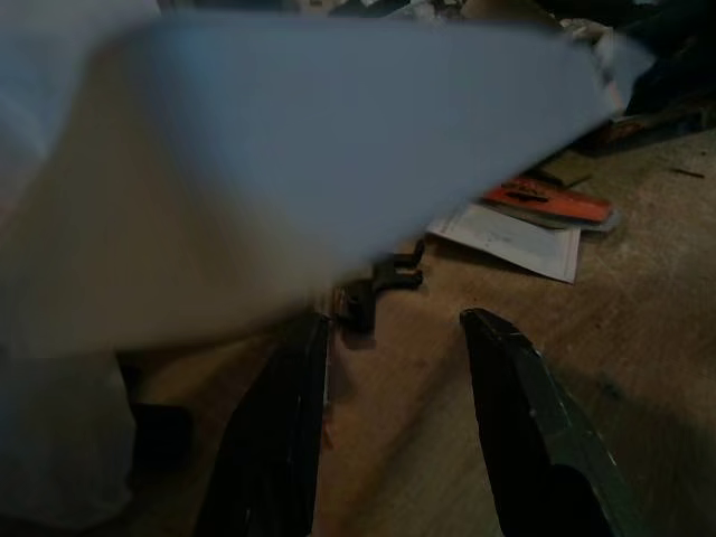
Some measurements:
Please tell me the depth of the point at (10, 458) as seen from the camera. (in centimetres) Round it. About 11 cm
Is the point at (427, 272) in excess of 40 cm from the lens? No
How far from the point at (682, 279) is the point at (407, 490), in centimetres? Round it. About 19 cm
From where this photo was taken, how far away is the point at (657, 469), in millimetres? About 161 mm
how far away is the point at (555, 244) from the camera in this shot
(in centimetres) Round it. About 26 cm
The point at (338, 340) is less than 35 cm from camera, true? Yes
